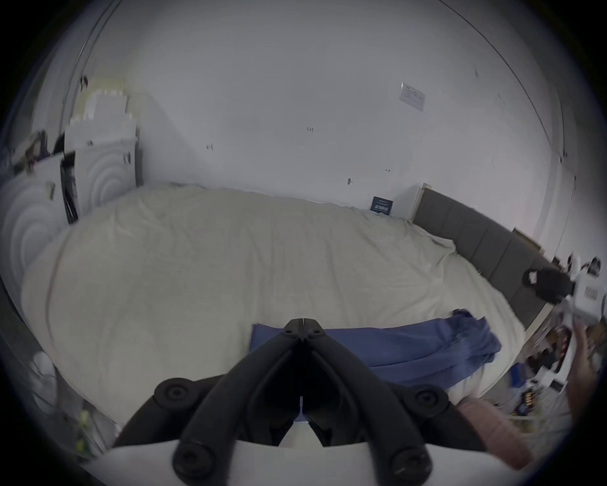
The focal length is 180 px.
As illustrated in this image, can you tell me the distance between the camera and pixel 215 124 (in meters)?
0.930

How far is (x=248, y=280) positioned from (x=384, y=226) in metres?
0.819

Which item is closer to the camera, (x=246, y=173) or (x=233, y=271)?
(x=233, y=271)

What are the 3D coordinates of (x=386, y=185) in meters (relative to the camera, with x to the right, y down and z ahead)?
(0.616, -0.428, 1.227)

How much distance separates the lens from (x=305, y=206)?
0.983 m

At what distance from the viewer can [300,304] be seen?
1.238 feet

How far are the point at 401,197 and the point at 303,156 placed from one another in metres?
0.819

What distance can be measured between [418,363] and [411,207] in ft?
4.432

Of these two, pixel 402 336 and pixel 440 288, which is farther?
pixel 440 288

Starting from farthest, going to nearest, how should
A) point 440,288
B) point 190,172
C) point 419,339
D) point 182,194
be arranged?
1. point 190,172
2. point 182,194
3. point 440,288
4. point 419,339

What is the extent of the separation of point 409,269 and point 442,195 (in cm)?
77.9

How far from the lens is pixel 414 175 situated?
1.196 metres

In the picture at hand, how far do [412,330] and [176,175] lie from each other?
1536 mm

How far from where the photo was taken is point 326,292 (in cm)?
42.6

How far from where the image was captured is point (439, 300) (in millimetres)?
462

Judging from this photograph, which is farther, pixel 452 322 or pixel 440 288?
pixel 440 288

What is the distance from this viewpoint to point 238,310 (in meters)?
0.328

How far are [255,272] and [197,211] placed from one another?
0.444m

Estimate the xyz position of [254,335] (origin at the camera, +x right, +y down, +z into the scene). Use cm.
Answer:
(-8.5, 15.8, 28.0)

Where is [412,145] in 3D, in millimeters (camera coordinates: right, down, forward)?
(813, -730, 1081)

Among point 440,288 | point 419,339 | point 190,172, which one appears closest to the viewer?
point 419,339

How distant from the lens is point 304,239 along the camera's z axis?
0.636m

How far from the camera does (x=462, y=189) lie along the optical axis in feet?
4.143
